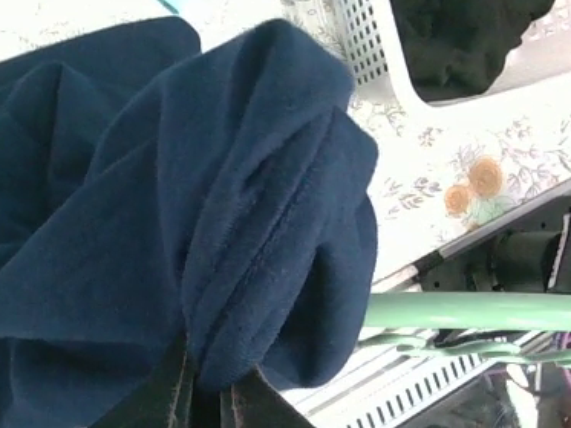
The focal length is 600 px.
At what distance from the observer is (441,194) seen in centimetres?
57.7

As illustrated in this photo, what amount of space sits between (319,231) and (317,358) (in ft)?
0.123

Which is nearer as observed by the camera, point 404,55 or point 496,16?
point 404,55

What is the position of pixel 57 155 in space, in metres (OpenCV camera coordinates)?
(-0.145, -0.038, 0.369)

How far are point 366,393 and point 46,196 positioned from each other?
32.8cm

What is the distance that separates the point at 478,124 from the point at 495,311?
0.434m

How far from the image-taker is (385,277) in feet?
1.790

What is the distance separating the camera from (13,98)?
0.373m

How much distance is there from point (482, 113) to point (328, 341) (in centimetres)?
37.0

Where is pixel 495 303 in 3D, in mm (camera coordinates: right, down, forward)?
(67, 29, 198)

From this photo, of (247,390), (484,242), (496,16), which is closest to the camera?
(247,390)

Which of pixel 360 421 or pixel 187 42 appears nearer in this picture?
pixel 187 42

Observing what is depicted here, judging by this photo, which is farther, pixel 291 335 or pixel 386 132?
pixel 386 132

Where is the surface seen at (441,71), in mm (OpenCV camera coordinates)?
(110, -101, 450)

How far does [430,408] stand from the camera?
563 mm

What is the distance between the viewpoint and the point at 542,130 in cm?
63.7

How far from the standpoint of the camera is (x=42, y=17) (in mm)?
423

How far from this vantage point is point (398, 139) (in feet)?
1.829

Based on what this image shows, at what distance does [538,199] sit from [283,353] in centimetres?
55.2

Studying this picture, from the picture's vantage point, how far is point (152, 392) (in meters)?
0.097

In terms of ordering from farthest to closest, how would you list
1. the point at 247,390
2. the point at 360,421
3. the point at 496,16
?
the point at 360,421, the point at 496,16, the point at 247,390

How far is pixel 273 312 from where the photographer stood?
0.112 m

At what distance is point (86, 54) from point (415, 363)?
38.8 cm
